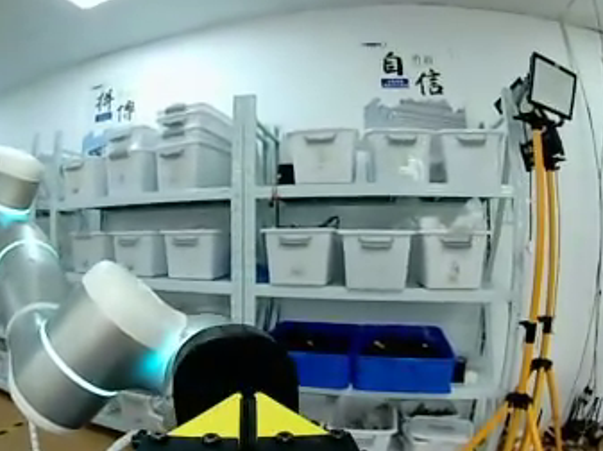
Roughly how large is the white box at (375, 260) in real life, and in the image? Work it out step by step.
Actual size ≈ 23.1 cm
Edge pixels: (375, 229), (375, 289)
Apparent size = 289 - 229 = 60 px
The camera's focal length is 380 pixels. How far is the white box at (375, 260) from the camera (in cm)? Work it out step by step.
Distance from the camera = focal length × actual size / apparent size = 380 × 23.1 / 60 = 146.3 cm
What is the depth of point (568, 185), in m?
1.55
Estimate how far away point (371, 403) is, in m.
1.81
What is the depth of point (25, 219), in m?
0.53
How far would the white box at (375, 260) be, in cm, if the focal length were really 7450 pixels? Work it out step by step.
Distance from the camera = focal length × actual size / apparent size = 7450 × 23.1 / 60 = 2868.2 cm
